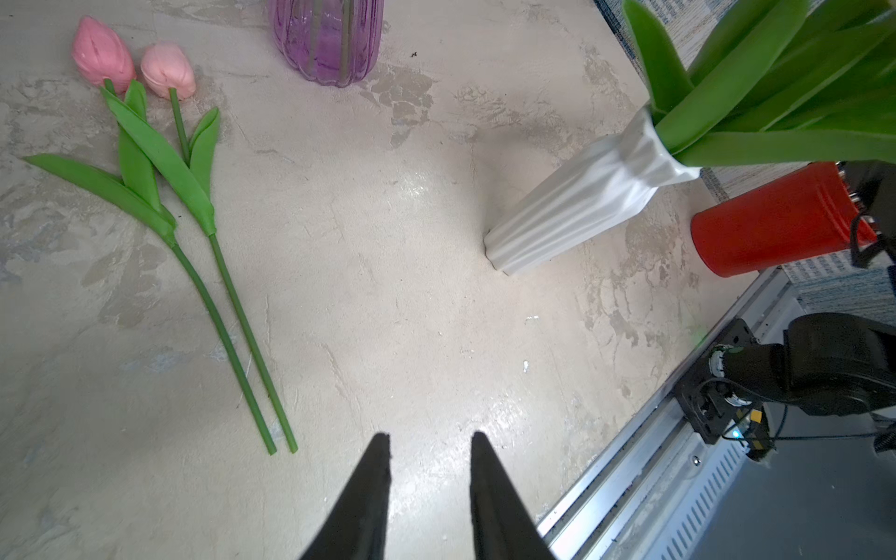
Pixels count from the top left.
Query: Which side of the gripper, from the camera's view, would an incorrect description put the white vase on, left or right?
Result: Left.
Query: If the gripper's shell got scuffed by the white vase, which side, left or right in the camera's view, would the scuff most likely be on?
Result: Right.
